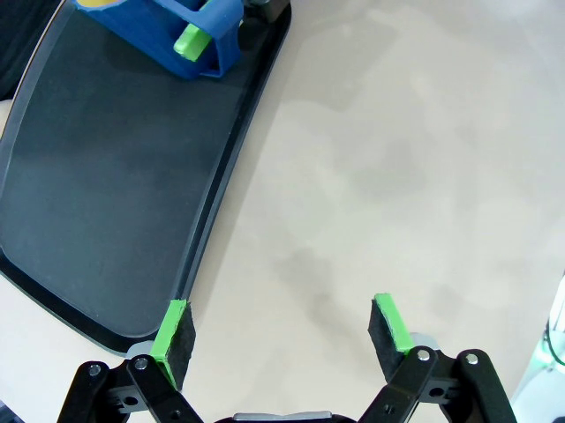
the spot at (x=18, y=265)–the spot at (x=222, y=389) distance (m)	0.24
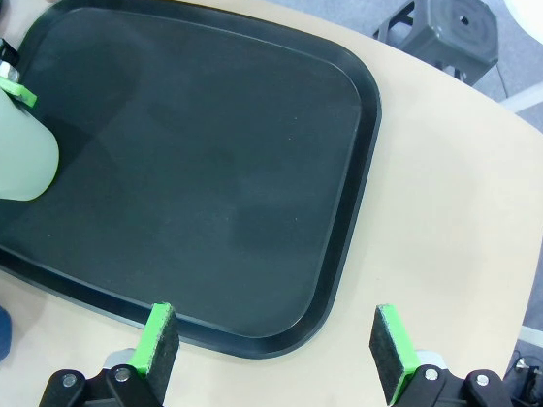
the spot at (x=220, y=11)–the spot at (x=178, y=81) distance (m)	0.07
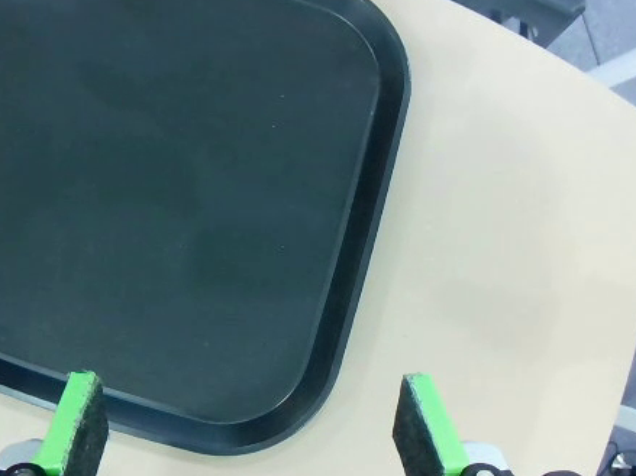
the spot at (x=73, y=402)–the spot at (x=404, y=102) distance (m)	0.23
